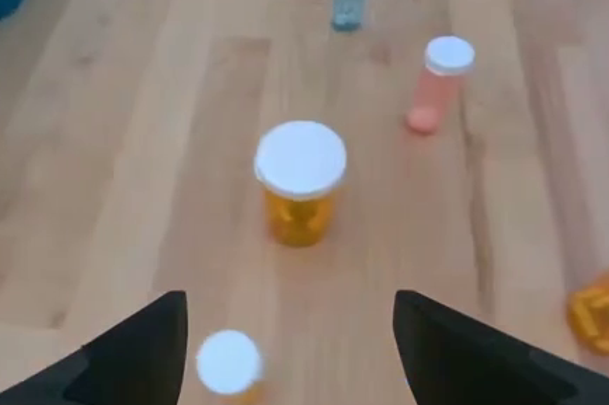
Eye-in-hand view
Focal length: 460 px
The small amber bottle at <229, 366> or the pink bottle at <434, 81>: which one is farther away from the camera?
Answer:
The pink bottle
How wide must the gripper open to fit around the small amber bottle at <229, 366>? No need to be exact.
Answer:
About 3 cm
